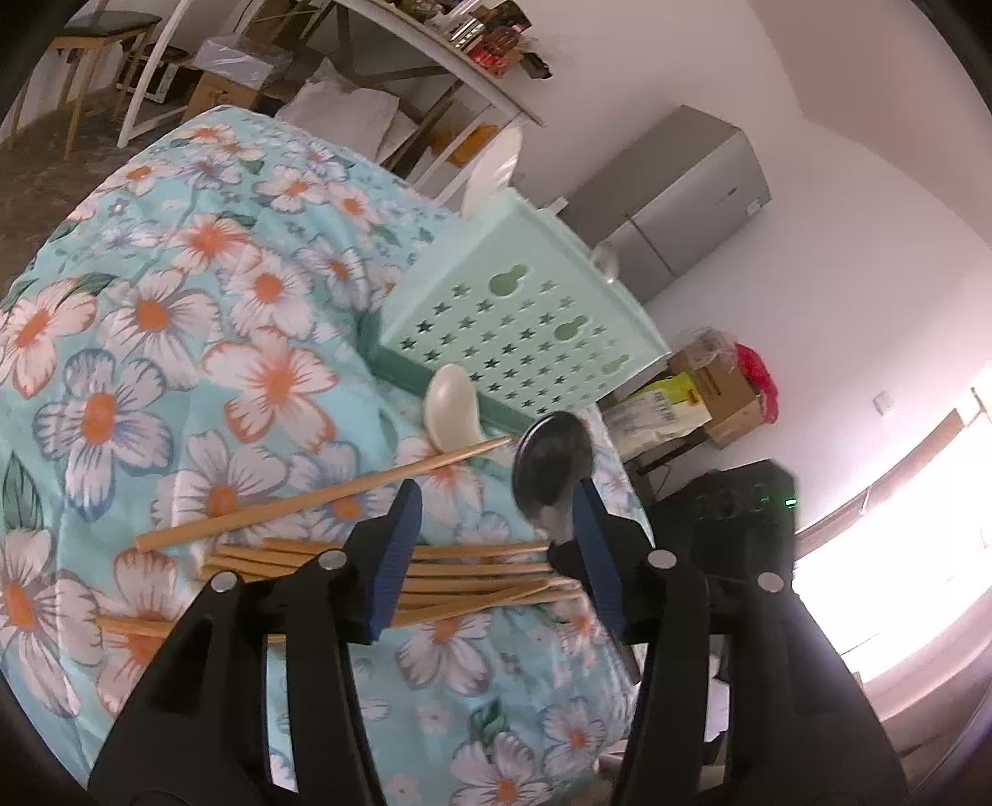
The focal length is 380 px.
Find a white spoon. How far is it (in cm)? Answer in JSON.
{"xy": [449, 403], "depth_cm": 23.2}
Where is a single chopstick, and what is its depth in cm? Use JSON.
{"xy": [320, 498], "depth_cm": 15.7}
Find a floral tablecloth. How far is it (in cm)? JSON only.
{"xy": [185, 346], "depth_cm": 13.0}
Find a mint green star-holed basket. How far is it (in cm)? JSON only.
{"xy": [527, 323], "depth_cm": 24.0}
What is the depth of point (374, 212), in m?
0.324
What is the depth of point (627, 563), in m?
0.077
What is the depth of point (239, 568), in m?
0.110
